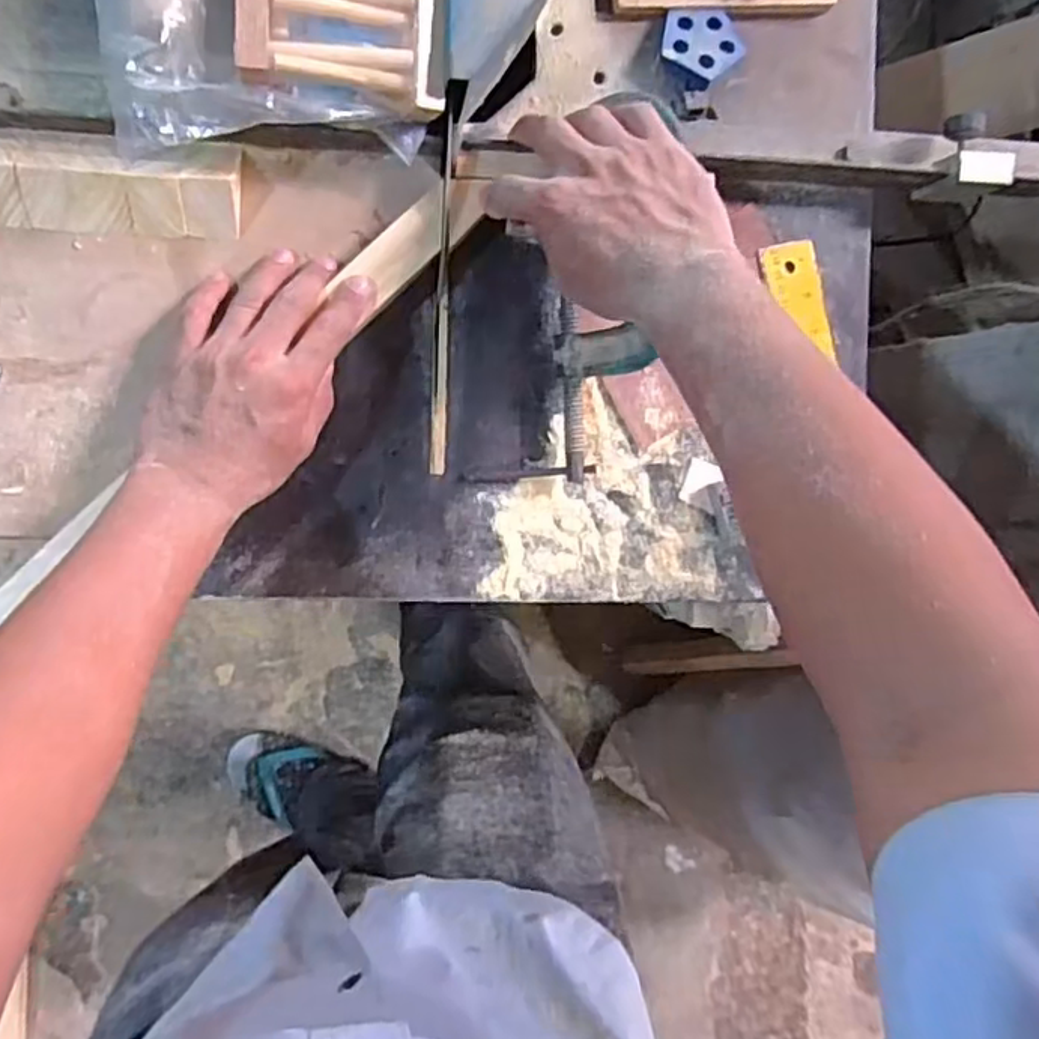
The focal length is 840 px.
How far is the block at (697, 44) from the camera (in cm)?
57.3
